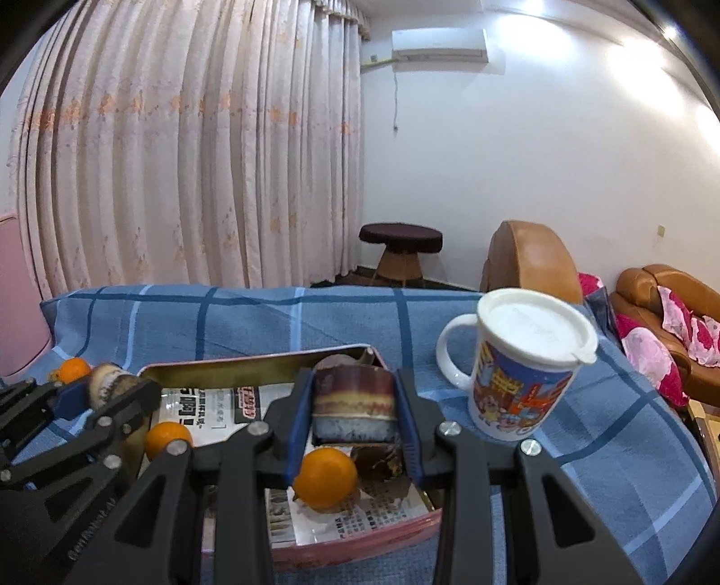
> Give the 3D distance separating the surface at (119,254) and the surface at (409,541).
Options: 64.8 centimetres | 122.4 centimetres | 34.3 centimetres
122.4 centimetres
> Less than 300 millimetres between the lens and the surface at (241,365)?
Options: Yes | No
Yes
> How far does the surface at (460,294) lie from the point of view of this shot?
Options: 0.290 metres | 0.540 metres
0.290 metres
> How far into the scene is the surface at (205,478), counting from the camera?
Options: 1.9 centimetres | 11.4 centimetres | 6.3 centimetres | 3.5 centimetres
6.3 centimetres
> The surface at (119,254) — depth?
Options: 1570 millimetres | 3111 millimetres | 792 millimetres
792 millimetres
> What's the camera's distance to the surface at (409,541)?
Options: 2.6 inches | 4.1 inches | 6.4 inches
4.1 inches
